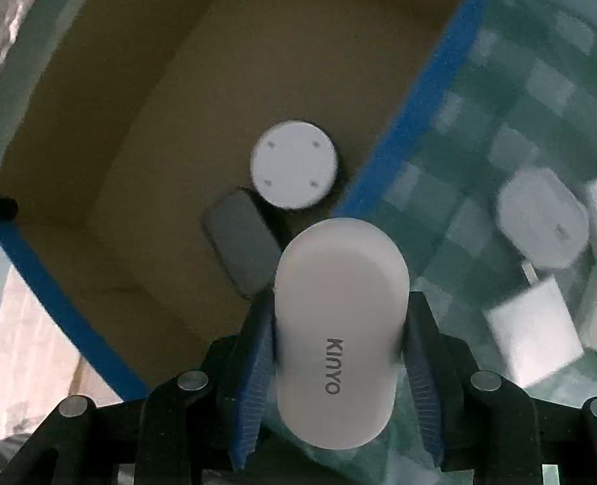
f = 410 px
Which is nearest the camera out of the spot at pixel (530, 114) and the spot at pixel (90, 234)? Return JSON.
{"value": "spot at pixel (530, 114)"}
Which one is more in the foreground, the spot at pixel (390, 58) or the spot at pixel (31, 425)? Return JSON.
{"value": "spot at pixel (390, 58)"}
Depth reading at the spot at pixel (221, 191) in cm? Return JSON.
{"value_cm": 30.9}
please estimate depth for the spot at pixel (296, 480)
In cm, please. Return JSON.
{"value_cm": 29.1}
